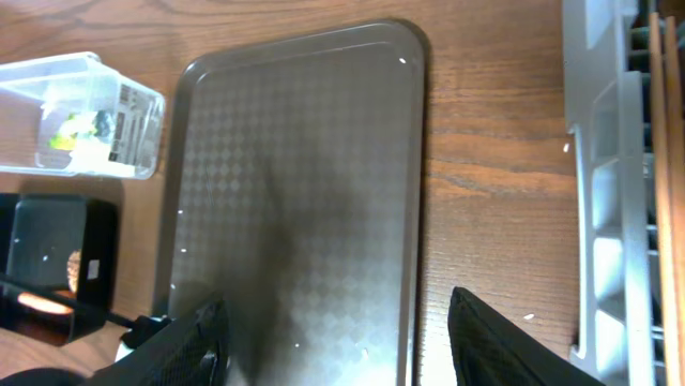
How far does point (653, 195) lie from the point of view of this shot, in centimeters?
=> 22.0cm
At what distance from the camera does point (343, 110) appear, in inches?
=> 13.3in
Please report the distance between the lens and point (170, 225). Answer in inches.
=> 16.2in
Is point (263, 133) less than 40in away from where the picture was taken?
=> yes
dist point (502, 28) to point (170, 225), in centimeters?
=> 39.9cm
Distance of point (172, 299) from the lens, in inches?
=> 15.7in
